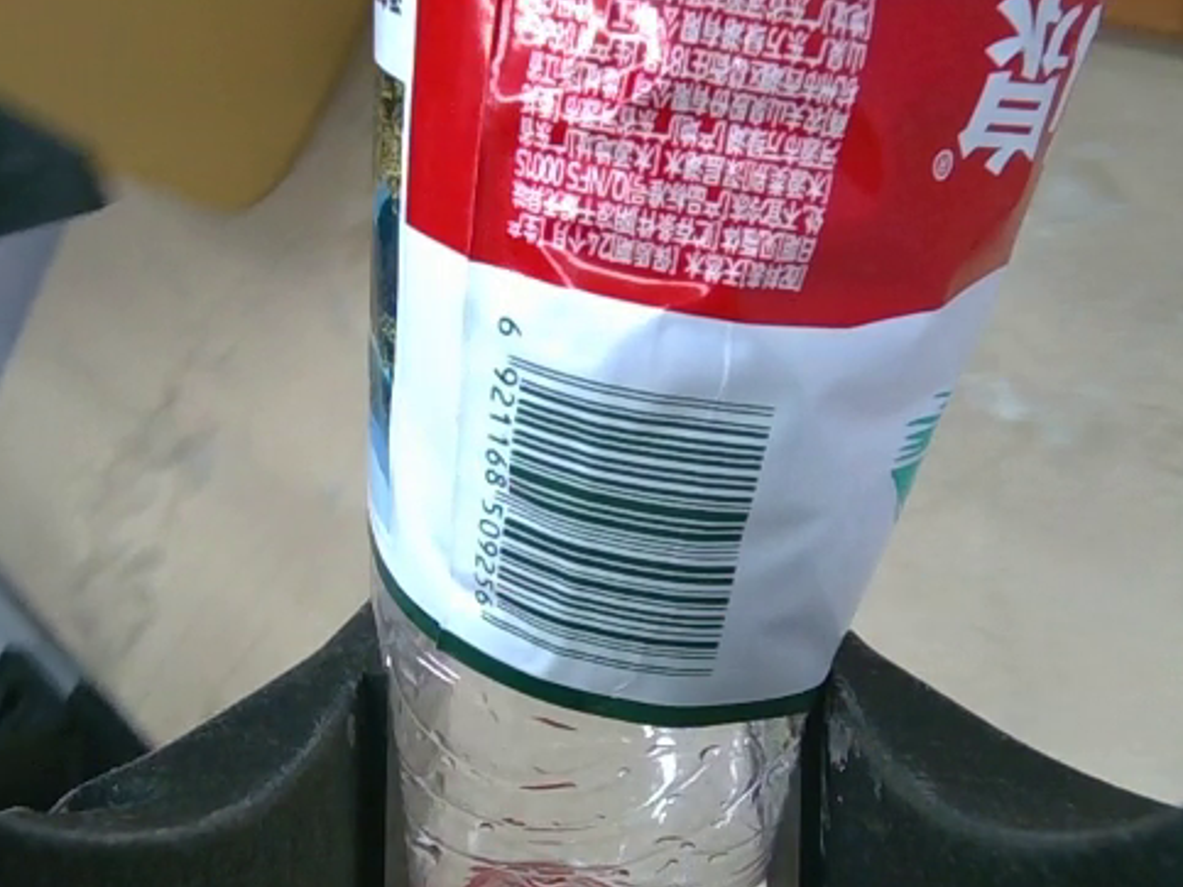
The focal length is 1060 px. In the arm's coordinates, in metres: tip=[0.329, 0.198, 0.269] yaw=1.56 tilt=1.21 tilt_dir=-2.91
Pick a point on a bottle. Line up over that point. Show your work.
Bottle: pixel (591, 822)
Going straight down, the gripper lands at: (1003, 666)
Gap right in the image ≈ 0.023 m, after correcting for the viewing angle (in raw pixels, the point is left of the landing spot)
Gap up in the image ≈ -0.029 m
Image right, in the arm's axes = (cos(yaw), sin(yaw)) = (cos(1.56), sin(1.56)) = (0.011, 1.000)
Image up, in the arm's axes = (-sin(yaw), cos(yaw)) = (-1.000, 0.011)
Move = gap right · image right + gap up · image up = 0.023 · (0.011, 1.000) + (-0.029) · (-1.000, 0.011) = (0.029, 0.023) m
Goal = tip + move = (0.329, 0.198) + (0.029, 0.023) = (0.358, 0.221) m
Length of the move = √(0.029² + 0.023²) = 0.037 m
Already lined up (within 0.02 m)? 0.037 ≥ 0.02, so no
